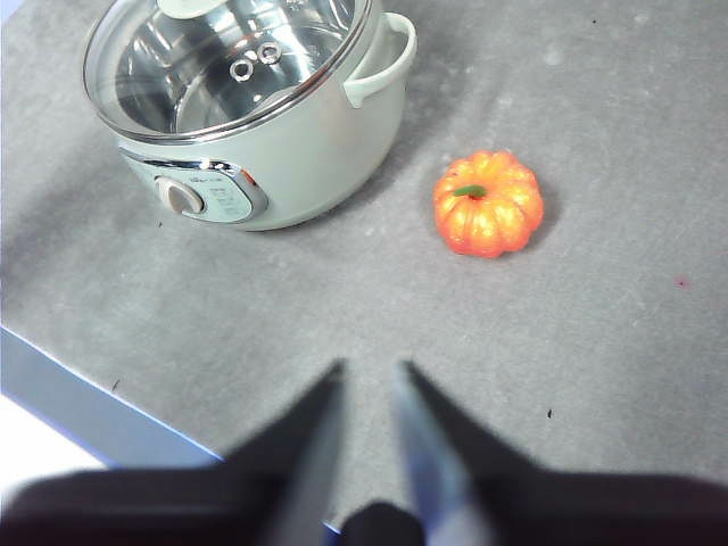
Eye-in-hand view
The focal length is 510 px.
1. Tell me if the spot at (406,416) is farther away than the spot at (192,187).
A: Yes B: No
B
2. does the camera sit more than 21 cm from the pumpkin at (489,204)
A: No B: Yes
B
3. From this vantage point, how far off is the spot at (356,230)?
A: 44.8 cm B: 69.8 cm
A
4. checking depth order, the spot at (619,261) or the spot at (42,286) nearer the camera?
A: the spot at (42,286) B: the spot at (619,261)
B
